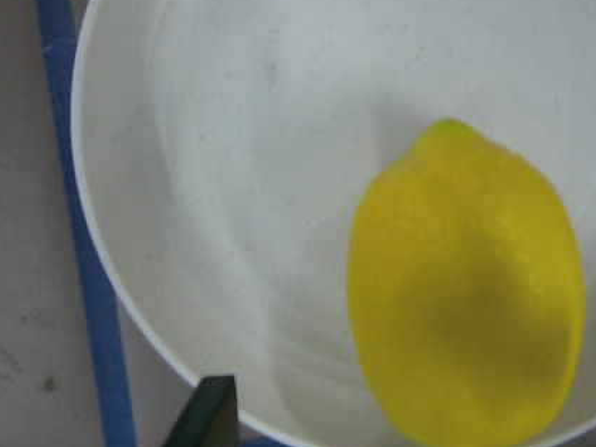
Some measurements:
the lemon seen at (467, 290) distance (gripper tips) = 0.03 m.
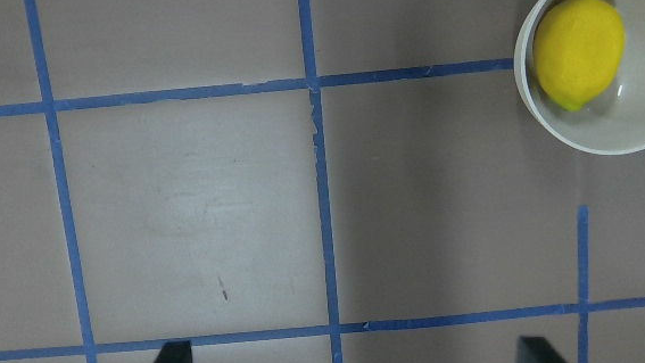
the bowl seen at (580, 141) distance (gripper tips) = 0.34 m.
